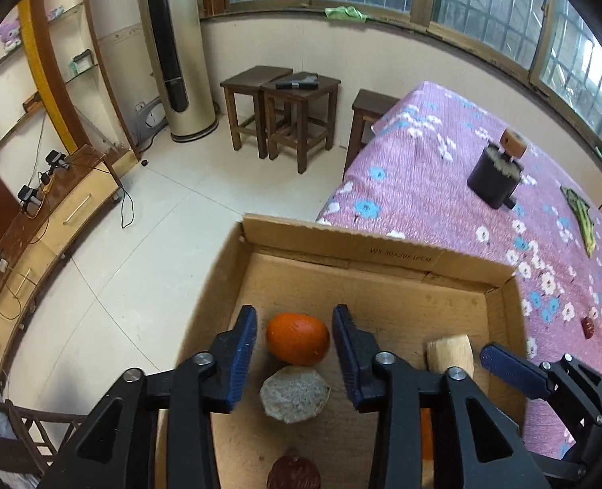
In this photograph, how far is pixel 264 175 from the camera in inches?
52.15

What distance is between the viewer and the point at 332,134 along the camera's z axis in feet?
4.46

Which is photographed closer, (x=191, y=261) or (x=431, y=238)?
(x=431, y=238)

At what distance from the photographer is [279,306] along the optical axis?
0.15 metres

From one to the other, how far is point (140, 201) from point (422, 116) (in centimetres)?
144.6

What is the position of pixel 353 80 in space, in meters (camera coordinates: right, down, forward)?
(0.282, -0.865, 1.072)

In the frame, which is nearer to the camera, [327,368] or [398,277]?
[327,368]

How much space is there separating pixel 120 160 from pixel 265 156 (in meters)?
1.02

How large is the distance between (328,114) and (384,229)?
51.09 inches

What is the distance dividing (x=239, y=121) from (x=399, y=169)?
151.2cm

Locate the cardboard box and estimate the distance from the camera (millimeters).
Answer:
(346, 241), 142 millimeters

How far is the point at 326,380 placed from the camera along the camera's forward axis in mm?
125

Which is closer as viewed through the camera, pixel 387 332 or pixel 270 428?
pixel 270 428

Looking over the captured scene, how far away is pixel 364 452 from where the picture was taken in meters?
0.10

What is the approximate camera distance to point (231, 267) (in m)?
0.14

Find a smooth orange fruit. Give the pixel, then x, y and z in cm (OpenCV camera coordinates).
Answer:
(298, 338), at (-0.1, 4.1, 10.2)

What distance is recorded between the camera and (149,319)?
0.86m

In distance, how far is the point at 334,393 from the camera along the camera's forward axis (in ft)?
0.40

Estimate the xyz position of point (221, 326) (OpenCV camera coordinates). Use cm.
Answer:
(-4.6, 4.8, 13.2)
